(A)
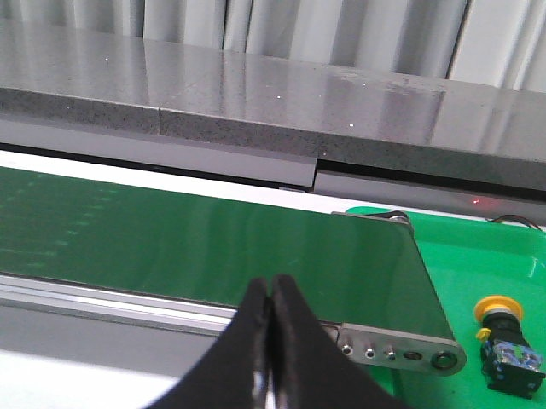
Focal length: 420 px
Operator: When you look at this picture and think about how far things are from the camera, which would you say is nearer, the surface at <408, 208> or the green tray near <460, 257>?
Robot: the green tray near <460, 257>
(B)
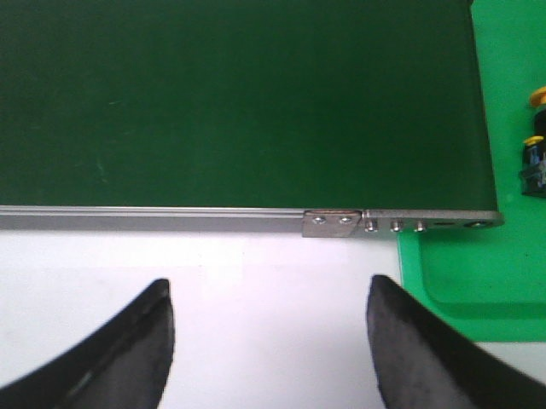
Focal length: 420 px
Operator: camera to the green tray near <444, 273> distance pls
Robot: approximately 29.8 centimeters
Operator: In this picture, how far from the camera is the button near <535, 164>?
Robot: approximately 29.5 centimeters
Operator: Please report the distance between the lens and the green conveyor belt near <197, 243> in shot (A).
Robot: approximately 33.9 centimeters
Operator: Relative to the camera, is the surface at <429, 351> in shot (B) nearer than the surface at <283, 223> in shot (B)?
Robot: yes
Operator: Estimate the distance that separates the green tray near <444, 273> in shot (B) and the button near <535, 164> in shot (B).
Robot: approximately 9.8 centimeters
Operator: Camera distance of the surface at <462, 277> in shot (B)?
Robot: approximately 29.7 centimeters
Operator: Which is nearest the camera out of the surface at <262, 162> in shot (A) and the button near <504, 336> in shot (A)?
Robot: the button near <504, 336> in shot (A)
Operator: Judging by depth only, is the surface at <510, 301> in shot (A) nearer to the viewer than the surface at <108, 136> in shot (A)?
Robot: yes
